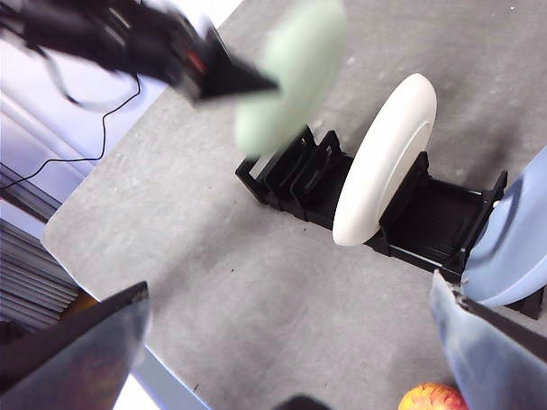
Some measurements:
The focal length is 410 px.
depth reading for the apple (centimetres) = 5.3
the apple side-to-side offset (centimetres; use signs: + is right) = 1.8
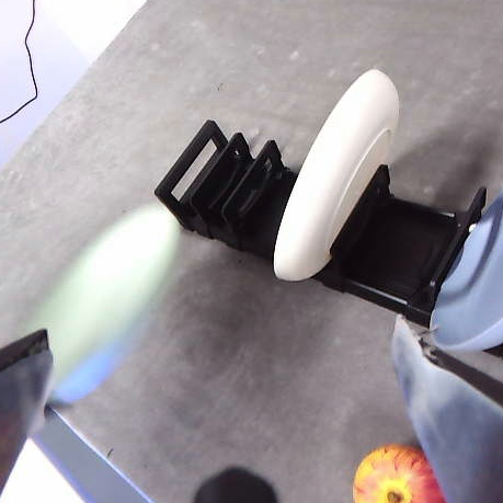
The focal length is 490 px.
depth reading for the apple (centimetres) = 34.5
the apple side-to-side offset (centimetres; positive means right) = 11.7
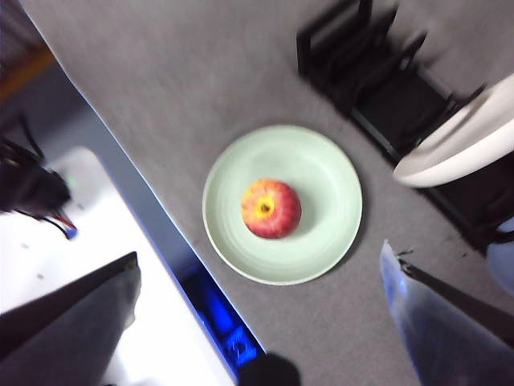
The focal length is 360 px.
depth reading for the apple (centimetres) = 41.0
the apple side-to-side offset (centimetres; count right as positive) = 0.8
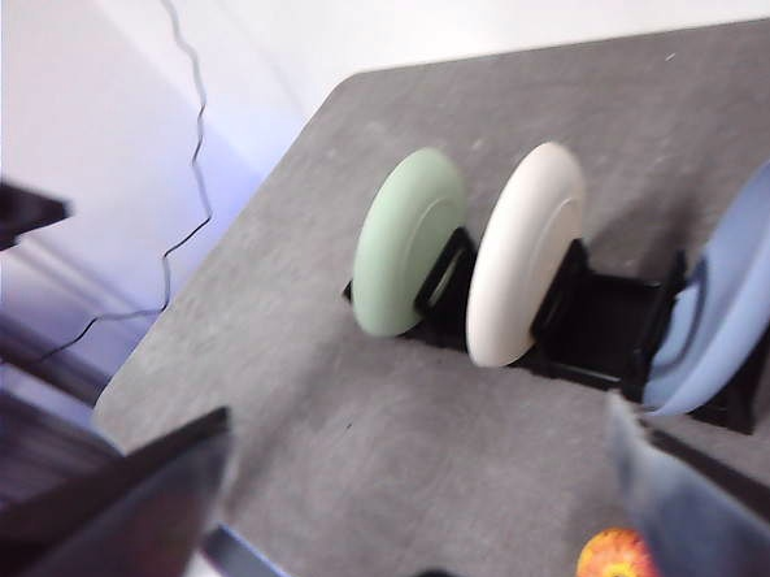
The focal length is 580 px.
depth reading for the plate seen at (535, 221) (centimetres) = 42.9
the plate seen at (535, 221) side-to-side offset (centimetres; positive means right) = 8.1
